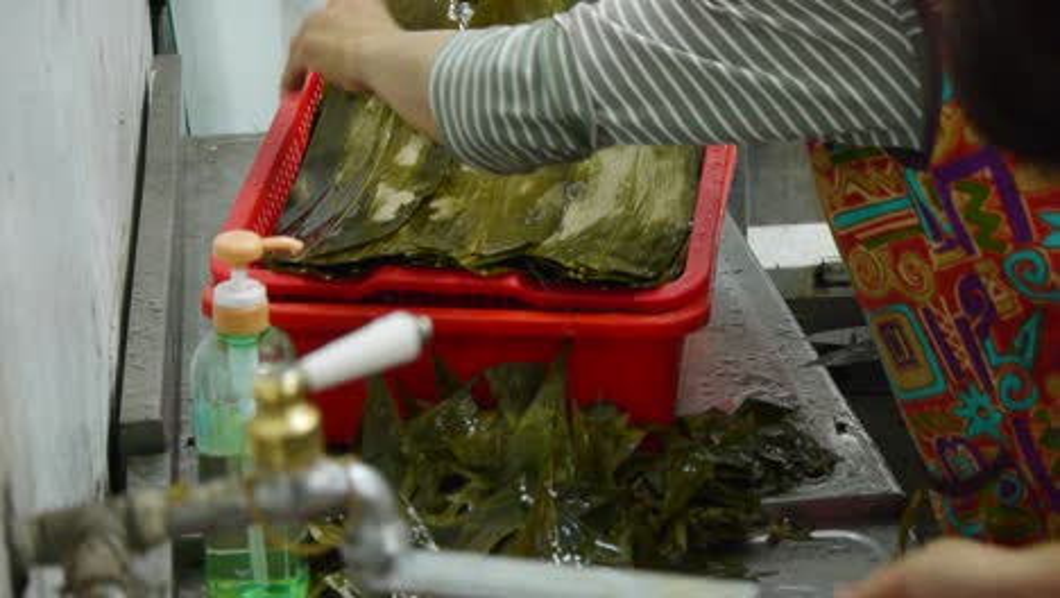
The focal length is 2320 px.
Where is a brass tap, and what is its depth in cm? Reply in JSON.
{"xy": [284, 422], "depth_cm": 113.7}
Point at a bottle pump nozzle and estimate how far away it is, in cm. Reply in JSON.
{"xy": [241, 288], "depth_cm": 146.7}
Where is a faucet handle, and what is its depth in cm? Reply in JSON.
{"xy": [368, 349], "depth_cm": 117.3}
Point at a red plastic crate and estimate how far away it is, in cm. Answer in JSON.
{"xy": [456, 284], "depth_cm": 167.3}
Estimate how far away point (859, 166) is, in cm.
156.7
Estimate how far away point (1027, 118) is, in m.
1.18
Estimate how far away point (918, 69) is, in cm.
144.5
